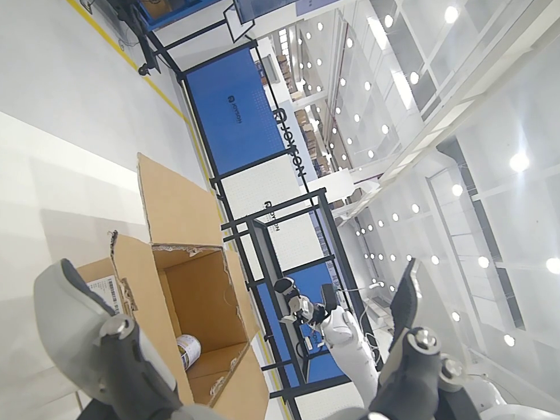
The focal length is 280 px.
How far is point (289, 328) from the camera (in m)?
1.264
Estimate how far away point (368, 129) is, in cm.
554.7
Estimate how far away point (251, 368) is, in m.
0.572
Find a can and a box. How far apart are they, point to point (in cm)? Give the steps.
Can: at (190, 349), depth ≈ 53.9 cm
Box: at (193, 286), depth ≈ 64.1 cm
Difference across the image ≈ 11.4 cm
Depth difference = 64.1 − 53.9 = 10.2 cm
Total distance = √(difference across the image² + depth difference²) = √(11.4² + 10.2²) = 15.3 cm
